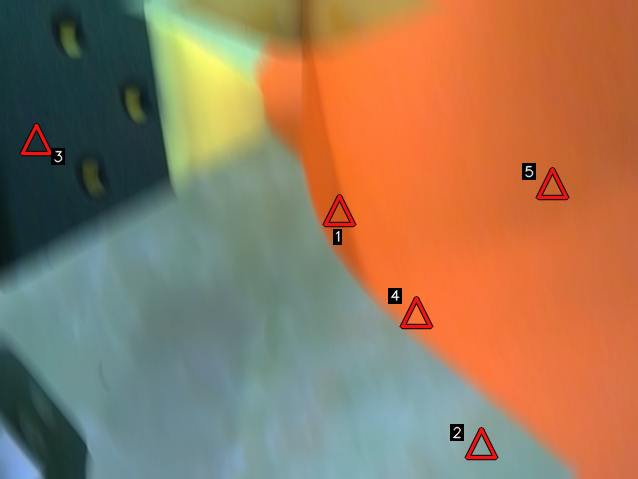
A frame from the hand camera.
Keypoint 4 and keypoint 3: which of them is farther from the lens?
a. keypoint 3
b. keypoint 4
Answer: b
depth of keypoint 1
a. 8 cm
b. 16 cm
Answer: b
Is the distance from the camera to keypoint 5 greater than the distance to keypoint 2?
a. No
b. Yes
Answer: a
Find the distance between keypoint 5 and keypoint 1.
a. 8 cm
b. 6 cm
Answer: b
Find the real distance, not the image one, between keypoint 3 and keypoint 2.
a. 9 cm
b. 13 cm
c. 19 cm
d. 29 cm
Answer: b
